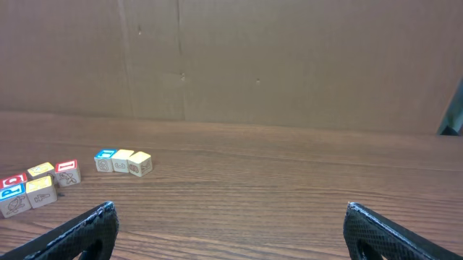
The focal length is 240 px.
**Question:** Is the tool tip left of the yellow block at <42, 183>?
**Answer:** no

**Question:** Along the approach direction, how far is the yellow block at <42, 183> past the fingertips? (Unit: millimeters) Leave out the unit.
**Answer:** 211

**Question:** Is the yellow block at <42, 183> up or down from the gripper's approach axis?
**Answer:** down

